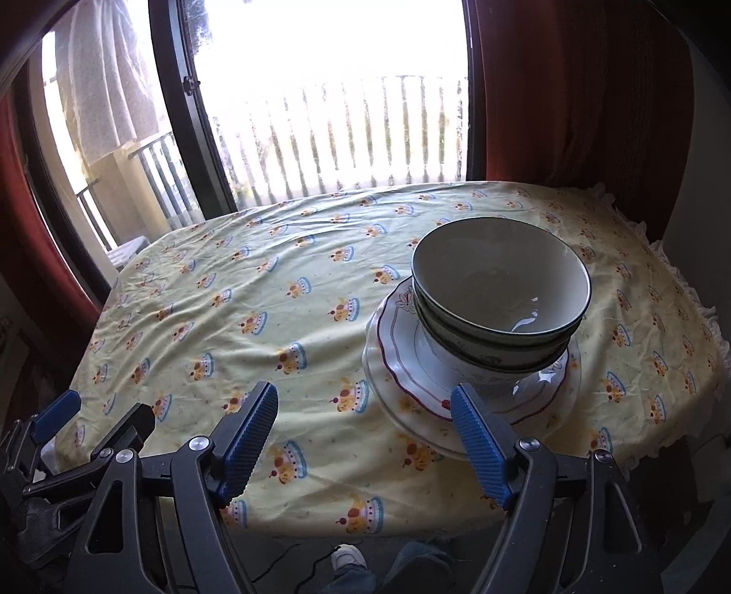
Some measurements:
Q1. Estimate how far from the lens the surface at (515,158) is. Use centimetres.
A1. about 51.6 cm

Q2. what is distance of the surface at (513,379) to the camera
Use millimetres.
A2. about 157 mm

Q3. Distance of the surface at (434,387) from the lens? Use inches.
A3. about 8.2 in

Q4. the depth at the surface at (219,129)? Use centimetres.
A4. about 60.3 cm

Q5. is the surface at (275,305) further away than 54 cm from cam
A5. no

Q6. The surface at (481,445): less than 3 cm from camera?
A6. no

